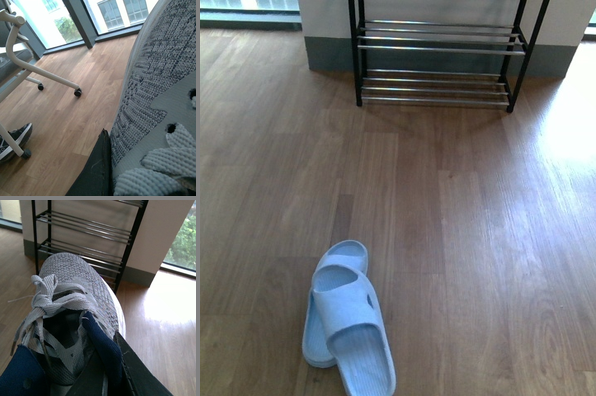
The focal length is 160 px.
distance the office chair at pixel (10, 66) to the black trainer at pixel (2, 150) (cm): 42.9
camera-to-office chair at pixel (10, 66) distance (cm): 73.3
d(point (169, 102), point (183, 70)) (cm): 1.4
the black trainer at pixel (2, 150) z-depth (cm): 81.1
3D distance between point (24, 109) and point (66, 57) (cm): 63.8
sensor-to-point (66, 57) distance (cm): 160.5
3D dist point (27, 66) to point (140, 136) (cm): 78.3
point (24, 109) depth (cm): 135.7
